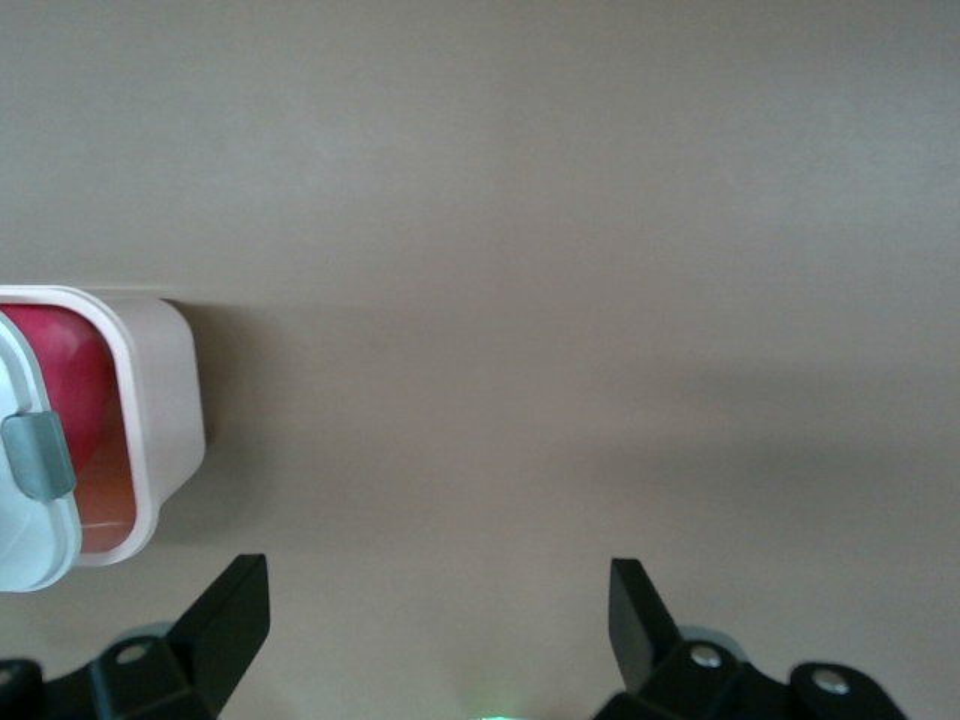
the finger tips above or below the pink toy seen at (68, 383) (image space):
Below
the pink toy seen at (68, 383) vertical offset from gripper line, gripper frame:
1.2 cm up
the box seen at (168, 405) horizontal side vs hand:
Left
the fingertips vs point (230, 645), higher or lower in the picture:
Higher
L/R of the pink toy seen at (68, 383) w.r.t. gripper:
Left
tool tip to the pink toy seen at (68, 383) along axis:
27.9 cm
